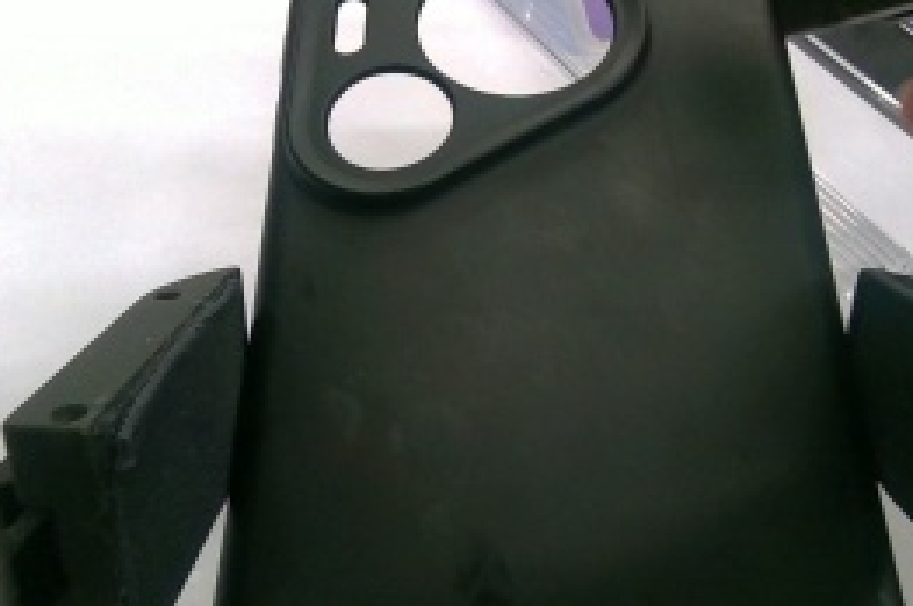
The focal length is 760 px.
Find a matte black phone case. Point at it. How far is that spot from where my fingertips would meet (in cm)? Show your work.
Where the fingertips would meet: pixel (534, 316), depth ≈ 11.2 cm
Matte black phone case: pixel (555, 524), depth ≈ 7.8 cm
Forward = object depth − fingertip depth = 7.8 − 11.2 = -3.4 cm
Right of the fingertips ≈ -0.1 cm
Down from the fingertips ≈ 2.1 cm
Straight-line distance = √(forward² + right² + down²) = √((-3.4)² + (-0.1)² + 2.1²) = 4.0 cm
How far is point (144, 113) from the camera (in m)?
0.22
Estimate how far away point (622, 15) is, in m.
0.10
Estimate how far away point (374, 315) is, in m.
0.09
